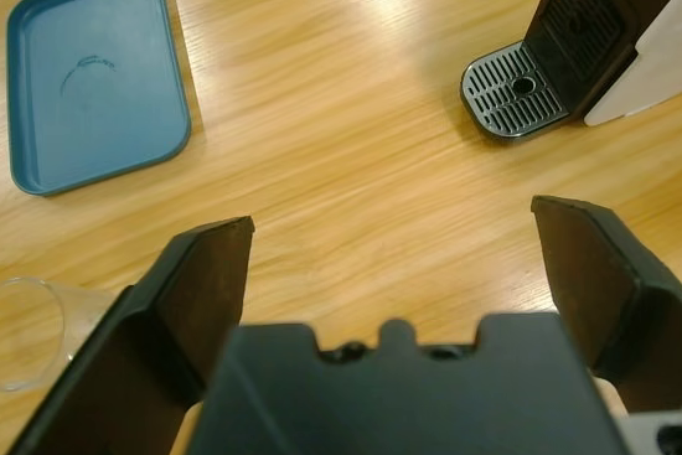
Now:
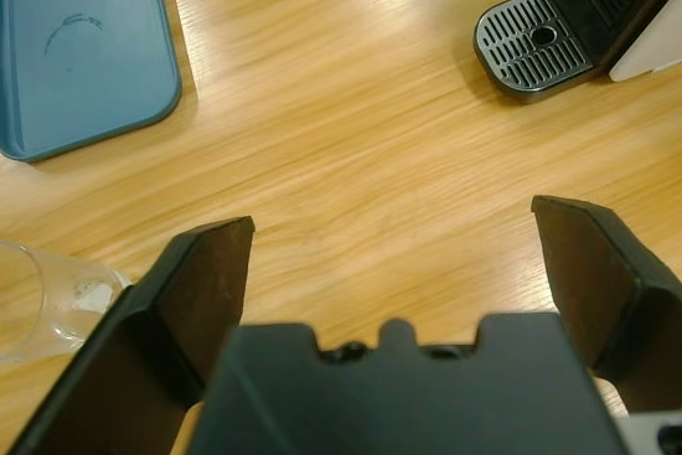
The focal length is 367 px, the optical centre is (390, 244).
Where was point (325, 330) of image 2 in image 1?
hidden
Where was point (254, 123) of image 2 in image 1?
[258, 161]
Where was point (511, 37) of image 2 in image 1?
[494, 87]
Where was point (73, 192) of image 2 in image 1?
[87, 225]
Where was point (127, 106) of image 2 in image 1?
[139, 144]
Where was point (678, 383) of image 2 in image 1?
on the gripper
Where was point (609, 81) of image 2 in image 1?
[584, 126]
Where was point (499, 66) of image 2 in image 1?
[482, 113]
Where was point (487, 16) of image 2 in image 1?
[473, 67]
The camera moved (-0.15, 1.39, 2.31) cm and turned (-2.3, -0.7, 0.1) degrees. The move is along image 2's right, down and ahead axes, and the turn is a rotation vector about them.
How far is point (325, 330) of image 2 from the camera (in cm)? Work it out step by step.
In image 1: hidden, so can't triangulate
Estimated depth ≈ 28.3 cm
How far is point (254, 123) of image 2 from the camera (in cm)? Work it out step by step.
In image 1: (258, 161)
Lens distortion: small
Without the rotation = (258, 161) rotated by (2.3, 0.7, -0.1) degrees = (262, 146)
Parallax in y = 146 − 123 = 23 px
Pixels from centre = 146 − 244 = -98 px
Depth = (focal length × move down − pixels from centre × move ahead) / parallax = (367 × 1.39 − (-98) × 2.31) / 23 = (510.13 − (-226.38)) / 23 = 736.51 / 23 = 32.0 cm
